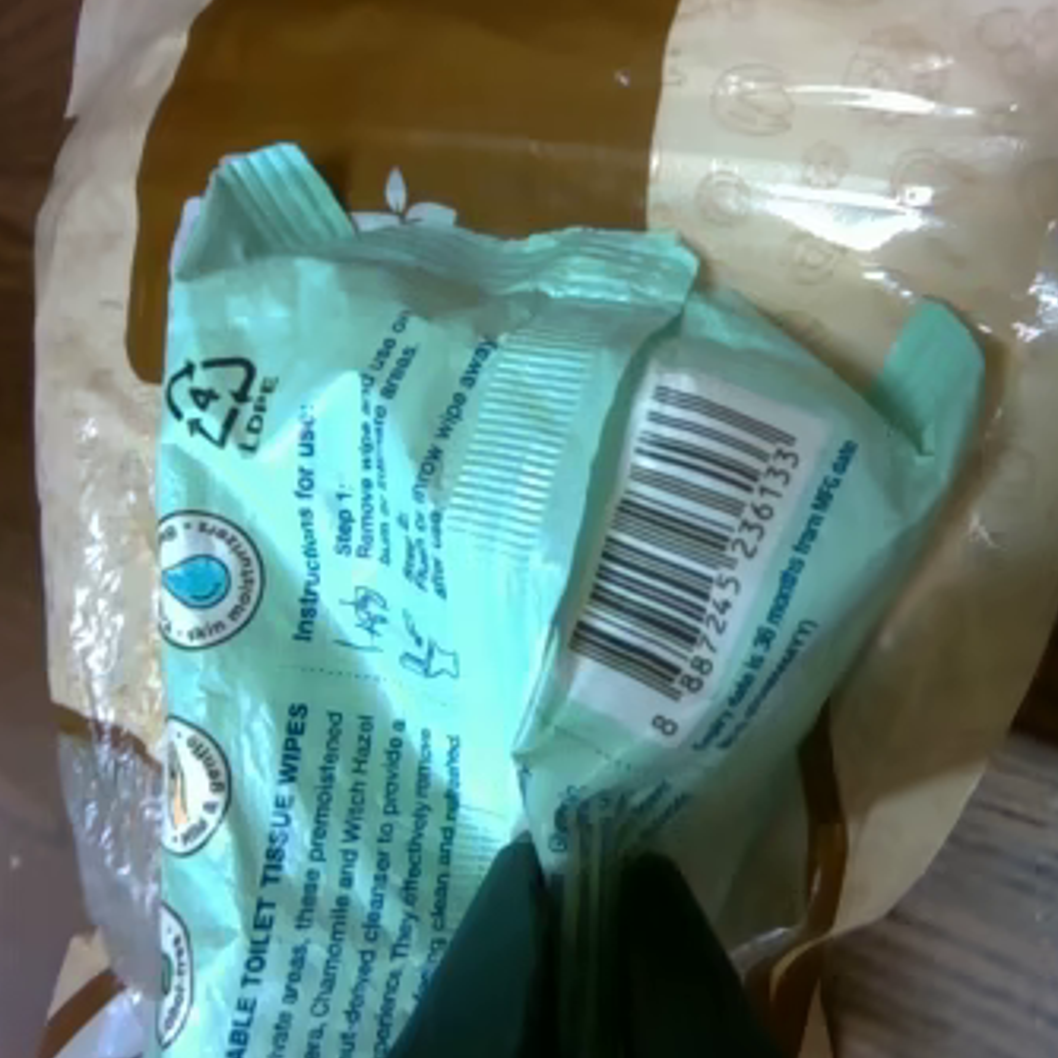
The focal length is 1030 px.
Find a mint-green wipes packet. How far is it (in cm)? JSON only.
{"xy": [543, 505], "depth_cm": 8.5}
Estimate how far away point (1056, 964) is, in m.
0.106
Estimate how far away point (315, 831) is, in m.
0.098
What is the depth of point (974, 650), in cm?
10.1
